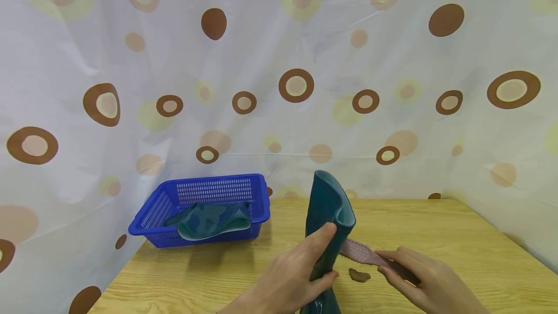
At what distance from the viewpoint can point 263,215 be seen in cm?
55.6

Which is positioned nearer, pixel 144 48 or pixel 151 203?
pixel 144 48

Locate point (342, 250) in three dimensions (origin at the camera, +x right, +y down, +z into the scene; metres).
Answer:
(0.117, 0.175, 0.368)

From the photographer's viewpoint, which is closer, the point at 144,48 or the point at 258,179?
the point at 144,48

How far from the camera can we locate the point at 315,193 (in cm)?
42.9

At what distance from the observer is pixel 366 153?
0.693 metres

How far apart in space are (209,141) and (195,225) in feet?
1.031

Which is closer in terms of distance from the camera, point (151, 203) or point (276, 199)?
point (151, 203)

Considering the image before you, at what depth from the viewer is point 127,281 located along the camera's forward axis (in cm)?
49.6

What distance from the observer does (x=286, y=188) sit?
770 mm

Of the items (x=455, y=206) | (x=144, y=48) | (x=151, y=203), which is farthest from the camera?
(x=455, y=206)

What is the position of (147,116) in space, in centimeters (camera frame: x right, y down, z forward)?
(-35.4, -12.7, 60.3)

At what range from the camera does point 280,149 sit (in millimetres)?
715

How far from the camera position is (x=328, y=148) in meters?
0.698

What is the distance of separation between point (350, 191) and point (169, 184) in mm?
621

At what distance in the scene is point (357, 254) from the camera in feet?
1.172

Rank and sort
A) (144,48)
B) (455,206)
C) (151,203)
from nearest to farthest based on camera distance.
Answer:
(144,48) → (151,203) → (455,206)

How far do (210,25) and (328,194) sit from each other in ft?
1.721

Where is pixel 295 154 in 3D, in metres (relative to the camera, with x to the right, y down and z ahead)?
(0.072, -0.011, 0.720)

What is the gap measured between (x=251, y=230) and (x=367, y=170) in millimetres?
430

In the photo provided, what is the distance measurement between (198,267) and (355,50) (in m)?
0.732

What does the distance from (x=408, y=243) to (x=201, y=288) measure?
0.521 metres

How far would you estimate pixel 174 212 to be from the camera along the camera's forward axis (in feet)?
2.363
